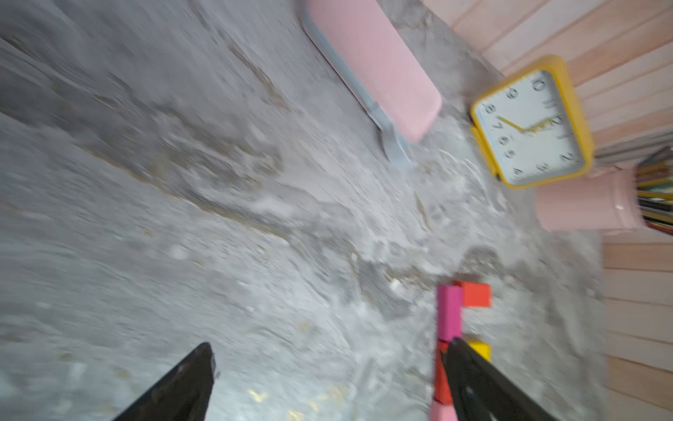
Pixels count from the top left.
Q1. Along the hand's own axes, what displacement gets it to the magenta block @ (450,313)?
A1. 0.144 meters right; 0.139 meters down; 0.141 meters forward

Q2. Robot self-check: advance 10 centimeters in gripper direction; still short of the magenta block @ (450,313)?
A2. yes

